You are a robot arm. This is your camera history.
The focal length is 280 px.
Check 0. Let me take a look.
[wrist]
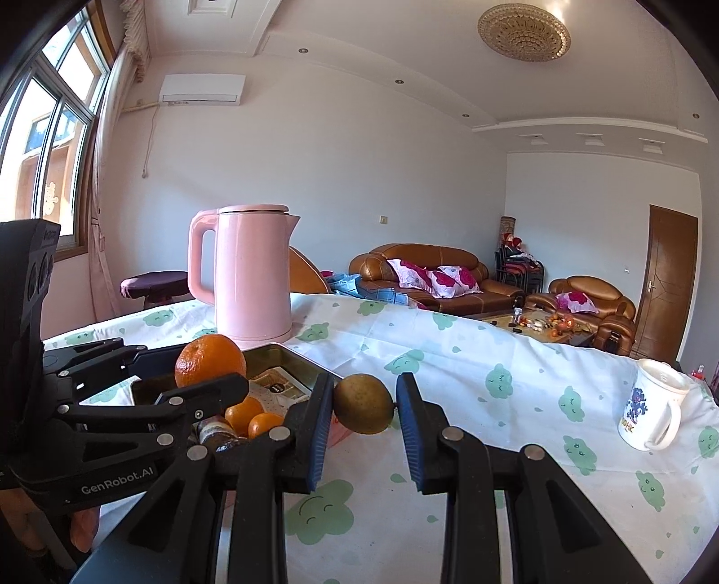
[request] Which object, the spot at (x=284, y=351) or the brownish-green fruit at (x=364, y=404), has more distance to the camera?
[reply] The spot at (x=284, y=351)
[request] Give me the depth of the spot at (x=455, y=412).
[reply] 29.5 centimeters
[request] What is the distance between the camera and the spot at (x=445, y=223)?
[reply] 344.1 centimeters
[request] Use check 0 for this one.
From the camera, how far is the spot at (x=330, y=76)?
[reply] 214.3 centimeters
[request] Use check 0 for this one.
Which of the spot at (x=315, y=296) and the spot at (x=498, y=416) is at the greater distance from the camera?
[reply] The spot at (x=315, y=296)
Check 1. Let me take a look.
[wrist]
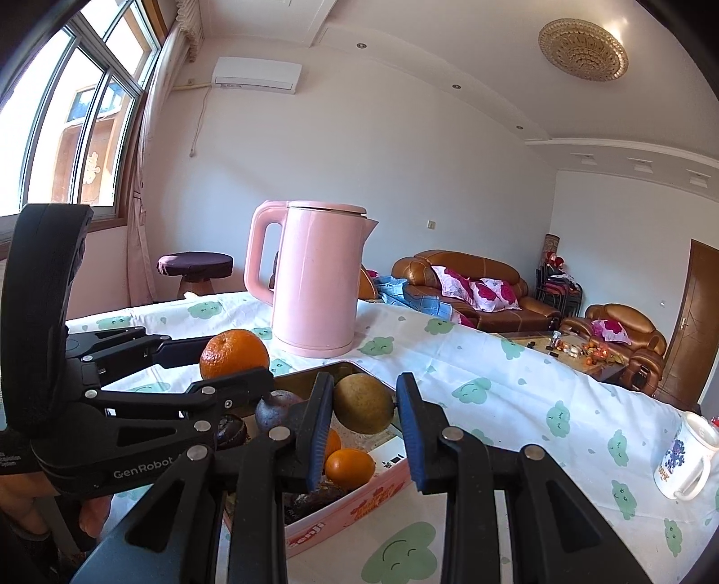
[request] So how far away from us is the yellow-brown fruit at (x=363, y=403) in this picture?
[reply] 10.7 centimeters
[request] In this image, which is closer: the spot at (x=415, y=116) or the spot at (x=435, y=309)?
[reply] The spot at (x=435, y=309)
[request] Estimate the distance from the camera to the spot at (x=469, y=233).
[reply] 310.7 centimeters
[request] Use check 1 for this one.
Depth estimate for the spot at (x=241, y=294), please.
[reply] 52.4 centimeters
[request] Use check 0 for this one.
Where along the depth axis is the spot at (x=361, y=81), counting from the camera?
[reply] 232.5 centimeters
